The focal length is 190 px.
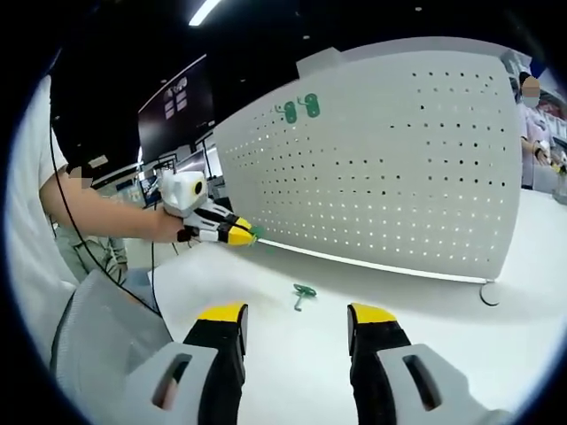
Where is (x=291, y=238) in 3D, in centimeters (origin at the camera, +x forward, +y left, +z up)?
(46.1, 0.5, -5.0)

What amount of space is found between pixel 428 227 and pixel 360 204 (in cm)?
12.6

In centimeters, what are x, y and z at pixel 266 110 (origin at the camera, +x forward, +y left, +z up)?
(34.9, 5.9, 23.0)

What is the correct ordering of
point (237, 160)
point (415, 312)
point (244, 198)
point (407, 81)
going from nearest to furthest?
point (407, 81)
point (415, 312)
point (237, 160)
point (244, 198)

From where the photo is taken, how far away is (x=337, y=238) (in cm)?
37.1

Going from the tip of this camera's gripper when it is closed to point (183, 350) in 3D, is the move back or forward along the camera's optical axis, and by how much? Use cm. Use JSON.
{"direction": "back", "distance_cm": 7.6}

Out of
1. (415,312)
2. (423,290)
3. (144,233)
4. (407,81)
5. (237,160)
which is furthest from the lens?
(237,160)

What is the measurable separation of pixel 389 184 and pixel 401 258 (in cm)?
13.6

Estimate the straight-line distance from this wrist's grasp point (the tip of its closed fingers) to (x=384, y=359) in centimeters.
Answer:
8.2

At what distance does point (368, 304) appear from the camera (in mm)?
260

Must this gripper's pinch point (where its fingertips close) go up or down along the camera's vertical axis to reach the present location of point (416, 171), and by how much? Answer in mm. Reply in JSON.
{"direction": "up", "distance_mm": 124}

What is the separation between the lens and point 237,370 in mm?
62

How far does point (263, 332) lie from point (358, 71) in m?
0.43

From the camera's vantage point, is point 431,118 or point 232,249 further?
point 232,249

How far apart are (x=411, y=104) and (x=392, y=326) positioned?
10.54 inches

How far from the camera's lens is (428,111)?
0.577ft

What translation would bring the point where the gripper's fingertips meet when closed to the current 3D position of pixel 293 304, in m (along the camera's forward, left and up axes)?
(0.172, 0.012, -0.092)

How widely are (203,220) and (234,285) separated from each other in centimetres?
16.7

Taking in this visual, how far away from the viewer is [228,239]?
29.6cm

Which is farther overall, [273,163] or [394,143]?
[273,163]

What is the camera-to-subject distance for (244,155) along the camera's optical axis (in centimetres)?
45.0

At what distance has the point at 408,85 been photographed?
0.17 metres

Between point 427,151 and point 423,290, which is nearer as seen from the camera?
point 427,151

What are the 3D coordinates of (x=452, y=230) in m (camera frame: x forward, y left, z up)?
(0.215, -0.247, -0.019)

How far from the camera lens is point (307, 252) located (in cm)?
44.4

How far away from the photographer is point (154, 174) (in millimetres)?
4109

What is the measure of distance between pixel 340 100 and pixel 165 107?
0.86 m
